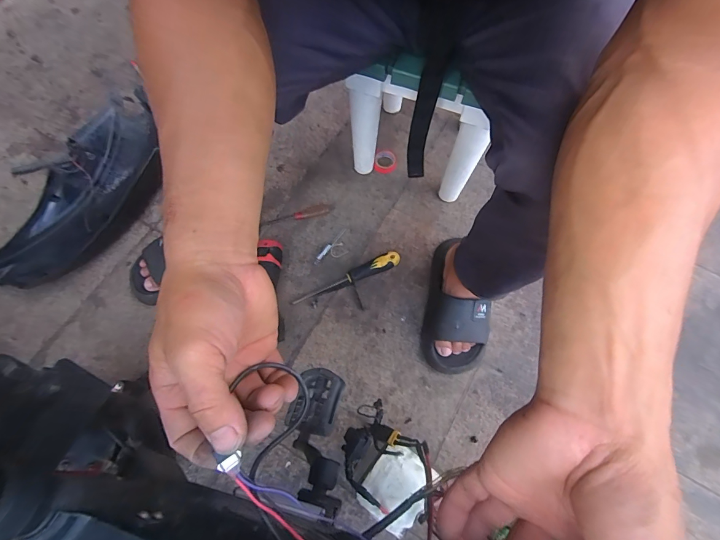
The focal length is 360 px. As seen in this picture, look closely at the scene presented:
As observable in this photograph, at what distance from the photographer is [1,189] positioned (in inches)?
29.51

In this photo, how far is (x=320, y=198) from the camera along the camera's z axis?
75.6cm

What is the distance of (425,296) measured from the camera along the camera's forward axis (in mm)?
695

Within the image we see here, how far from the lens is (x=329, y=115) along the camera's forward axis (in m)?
0.85

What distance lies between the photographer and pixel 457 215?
2.484ft

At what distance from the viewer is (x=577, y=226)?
20.1 cm

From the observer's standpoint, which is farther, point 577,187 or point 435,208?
point 435,208

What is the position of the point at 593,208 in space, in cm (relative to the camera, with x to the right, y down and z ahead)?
(12.9, -3.4, 19.8)

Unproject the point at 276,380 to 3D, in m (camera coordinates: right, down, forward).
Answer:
(-0.059, 0.079, 0.254)

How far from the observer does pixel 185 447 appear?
0.21m

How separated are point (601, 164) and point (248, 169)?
21.9 cm

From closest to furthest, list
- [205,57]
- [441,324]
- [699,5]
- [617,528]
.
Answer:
[617,528] < [699,5] < [205,57] < [441,324]

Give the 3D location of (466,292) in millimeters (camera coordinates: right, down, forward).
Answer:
(184, 39, 613)

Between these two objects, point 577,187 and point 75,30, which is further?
point 75,30

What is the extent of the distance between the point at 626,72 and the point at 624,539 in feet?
0.80

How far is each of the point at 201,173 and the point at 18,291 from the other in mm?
698

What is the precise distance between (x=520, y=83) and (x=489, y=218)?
153 mm

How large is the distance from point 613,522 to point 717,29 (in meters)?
0.24

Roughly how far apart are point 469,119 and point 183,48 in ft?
1.41

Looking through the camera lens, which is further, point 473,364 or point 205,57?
point 473,364

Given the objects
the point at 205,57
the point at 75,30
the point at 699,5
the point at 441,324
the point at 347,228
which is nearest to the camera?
the point at 699,5

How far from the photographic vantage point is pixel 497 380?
660mm

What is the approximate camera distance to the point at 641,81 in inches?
7.99
